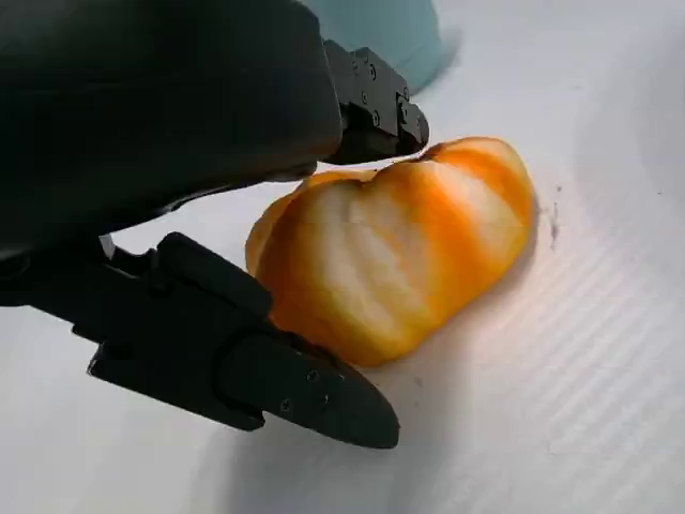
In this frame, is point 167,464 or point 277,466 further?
point 167,464

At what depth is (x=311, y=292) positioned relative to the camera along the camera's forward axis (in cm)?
11.7

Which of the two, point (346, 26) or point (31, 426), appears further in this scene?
point (31, 426)

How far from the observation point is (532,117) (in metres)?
0.183

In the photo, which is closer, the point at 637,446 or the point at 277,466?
the point at 637,446

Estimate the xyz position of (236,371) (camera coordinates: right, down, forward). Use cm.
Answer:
(-2.3, 2.3, 8.6)

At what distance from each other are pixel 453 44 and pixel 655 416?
0.251m

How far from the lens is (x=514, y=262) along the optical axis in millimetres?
138

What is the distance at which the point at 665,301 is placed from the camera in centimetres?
10.6

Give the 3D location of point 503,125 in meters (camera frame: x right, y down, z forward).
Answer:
(0.070, -0.060, 0.189)

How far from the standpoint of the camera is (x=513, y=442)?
0.104 meters

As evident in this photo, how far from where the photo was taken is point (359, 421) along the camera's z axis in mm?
101

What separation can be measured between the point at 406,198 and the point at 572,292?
55 millimetres

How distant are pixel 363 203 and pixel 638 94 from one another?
0.398 ft

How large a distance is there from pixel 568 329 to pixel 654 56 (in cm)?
12.9

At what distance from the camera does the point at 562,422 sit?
0.331ft

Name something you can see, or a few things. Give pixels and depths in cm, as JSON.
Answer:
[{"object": "bread", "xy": [401, 258], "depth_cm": 11.9}]

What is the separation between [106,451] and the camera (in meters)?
0.190
